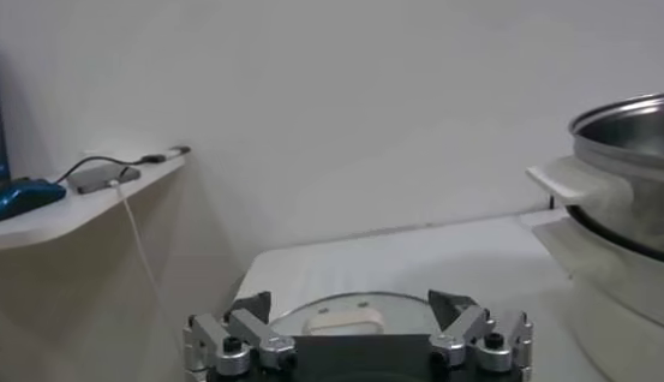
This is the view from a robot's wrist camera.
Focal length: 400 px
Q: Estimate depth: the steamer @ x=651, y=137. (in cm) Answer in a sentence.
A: The z-distance from the camera to the steamer @ x=651, y=137 is 42 centimeters.
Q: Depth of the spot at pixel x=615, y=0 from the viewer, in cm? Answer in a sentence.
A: Along the camera's viewing axis, the spot at pixel x=615, y=0 is 61 centimeters out.
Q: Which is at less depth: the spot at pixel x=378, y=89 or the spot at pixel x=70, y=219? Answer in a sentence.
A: Of the spot at pixel x=378, y=89 and the spot at pixel x=70, y=219, the camera is closer to the spot at pixel x=70, y=219.
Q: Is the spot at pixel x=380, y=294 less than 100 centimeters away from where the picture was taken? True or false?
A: true
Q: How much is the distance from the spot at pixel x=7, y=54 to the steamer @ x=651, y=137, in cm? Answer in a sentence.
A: The steamer @ x=651, y=137 lies at a distance from the spot at pixel x=7, y=54 of about 98 centimeters.
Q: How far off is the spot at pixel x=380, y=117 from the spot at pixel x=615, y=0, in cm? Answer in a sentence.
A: The spot at pixel x=615, y=0 and the spot at pixel x=380, y=117 sit about 39 centimeters from each other.
